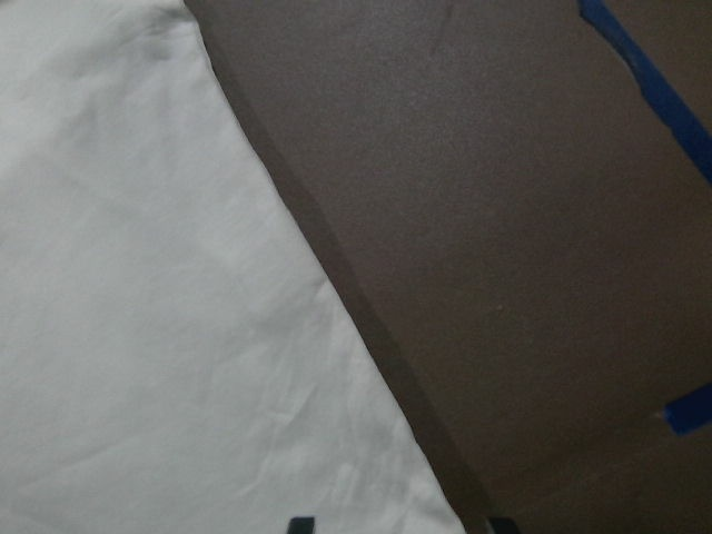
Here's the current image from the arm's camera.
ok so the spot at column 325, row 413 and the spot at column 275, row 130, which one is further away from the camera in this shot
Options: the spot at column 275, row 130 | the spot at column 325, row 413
the spot at column 275, row 130
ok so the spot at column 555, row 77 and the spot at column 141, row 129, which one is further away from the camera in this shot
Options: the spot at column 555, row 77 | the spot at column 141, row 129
the spot at column 141, row 129
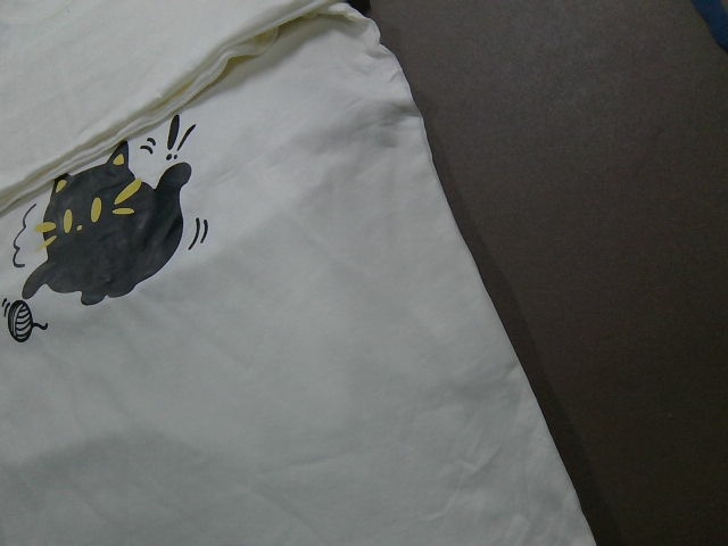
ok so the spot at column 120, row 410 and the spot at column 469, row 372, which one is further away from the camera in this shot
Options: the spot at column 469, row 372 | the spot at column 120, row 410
the spot at column 120, row 410
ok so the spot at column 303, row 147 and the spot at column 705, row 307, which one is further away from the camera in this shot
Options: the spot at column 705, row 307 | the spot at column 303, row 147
the spot at column 303, row 147
